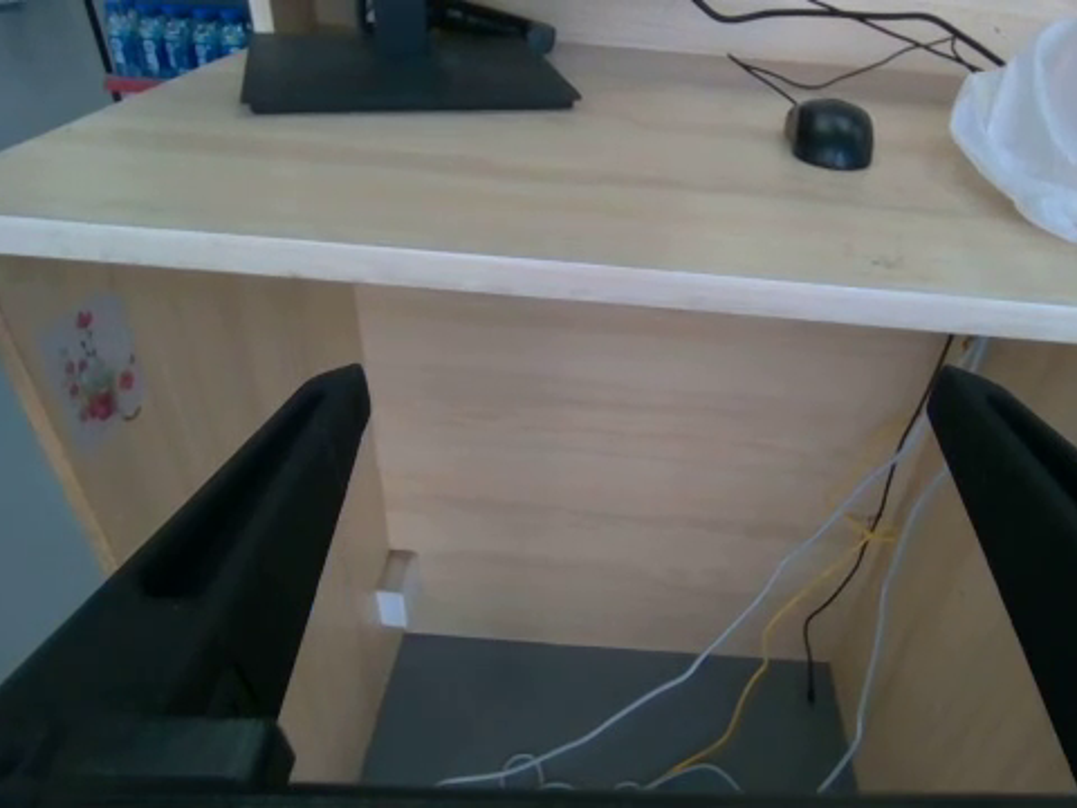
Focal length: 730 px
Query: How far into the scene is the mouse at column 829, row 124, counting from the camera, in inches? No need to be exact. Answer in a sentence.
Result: The distance between the lens and the mouse at column 829, row 124 is 18 in.
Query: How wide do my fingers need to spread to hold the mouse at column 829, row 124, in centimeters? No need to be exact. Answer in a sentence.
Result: The estimated width of the mouse at column 829, row 124 is 5 cm.
